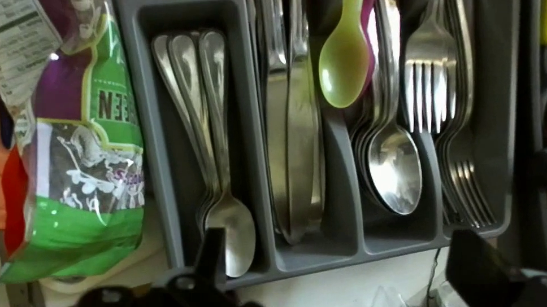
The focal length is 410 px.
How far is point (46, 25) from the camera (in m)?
0.21
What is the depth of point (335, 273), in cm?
34.6
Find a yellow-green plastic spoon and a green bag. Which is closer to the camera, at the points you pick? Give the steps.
Yellow-green plastic spoon: at (344, 65), depth ≈ 27.9 cm
Green bag: at (90, 164), depth ≈ 20.2 cm
Depths: 20.2 < 27.9
Closer to the camera: green bag
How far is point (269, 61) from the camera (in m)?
0.27
